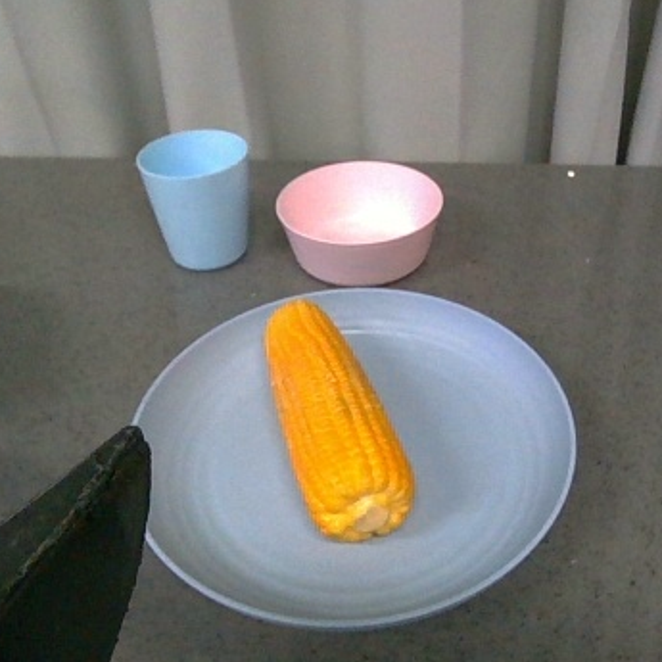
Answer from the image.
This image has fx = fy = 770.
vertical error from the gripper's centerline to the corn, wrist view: down 17.5 cm
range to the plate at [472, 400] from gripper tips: 34.2 cm
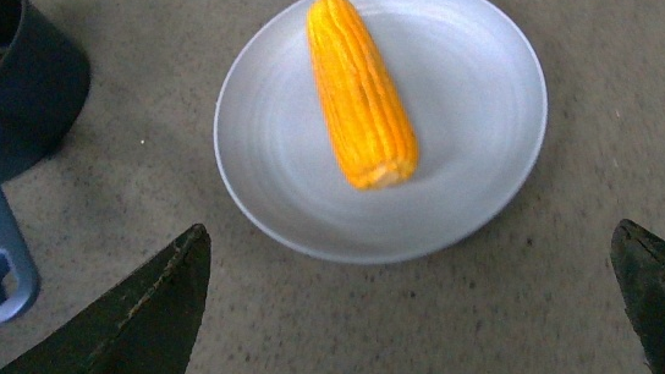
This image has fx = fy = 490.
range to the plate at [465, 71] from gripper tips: 26.8 cm
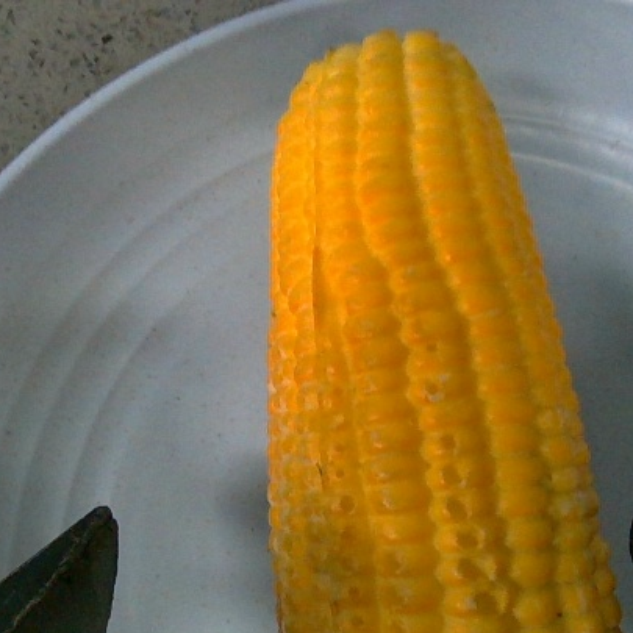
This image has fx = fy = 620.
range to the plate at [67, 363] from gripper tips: 6.6 cm
